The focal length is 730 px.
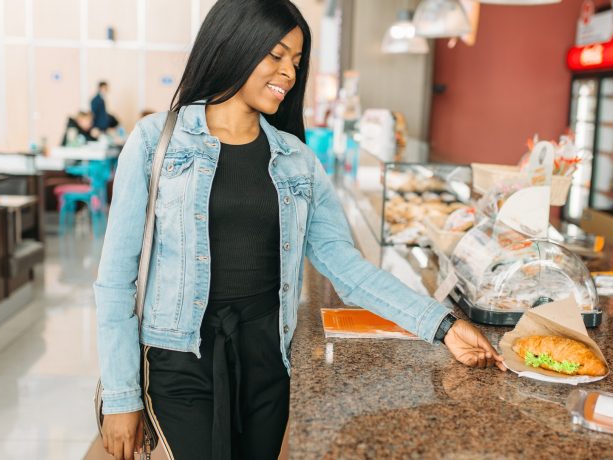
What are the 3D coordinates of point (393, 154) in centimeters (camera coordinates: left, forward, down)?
(-44, 370, -38)

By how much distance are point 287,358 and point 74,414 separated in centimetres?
234

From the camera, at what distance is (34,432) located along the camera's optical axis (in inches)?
138

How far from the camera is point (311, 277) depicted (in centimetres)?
250

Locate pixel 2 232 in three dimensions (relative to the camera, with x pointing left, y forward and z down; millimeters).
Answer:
(2320, 5610, 19)

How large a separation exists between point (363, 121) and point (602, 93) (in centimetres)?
405

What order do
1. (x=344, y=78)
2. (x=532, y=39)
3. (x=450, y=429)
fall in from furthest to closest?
1. (x=532, y=39)
2. (x=344, y=78)
3. (x=450, y=429)

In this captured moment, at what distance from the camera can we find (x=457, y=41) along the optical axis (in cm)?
831

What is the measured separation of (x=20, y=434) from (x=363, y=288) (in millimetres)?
2421

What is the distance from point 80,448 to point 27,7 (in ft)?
38.2

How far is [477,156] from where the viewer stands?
8594 millimetres

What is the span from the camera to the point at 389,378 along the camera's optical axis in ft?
4.97

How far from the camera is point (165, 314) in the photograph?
1592 millimetres

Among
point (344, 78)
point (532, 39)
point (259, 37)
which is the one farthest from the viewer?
point (532, 39)

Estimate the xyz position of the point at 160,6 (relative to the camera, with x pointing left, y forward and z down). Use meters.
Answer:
(2.65, 13.30, -4.06)

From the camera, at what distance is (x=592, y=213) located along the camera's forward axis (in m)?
6.19

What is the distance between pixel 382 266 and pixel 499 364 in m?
1.07

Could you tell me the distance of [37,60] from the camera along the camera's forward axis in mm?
13240

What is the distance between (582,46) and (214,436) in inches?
279

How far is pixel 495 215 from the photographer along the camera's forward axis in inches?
86.1

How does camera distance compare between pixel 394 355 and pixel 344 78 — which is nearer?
pixel 394 355

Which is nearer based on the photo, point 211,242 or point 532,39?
point 211,242
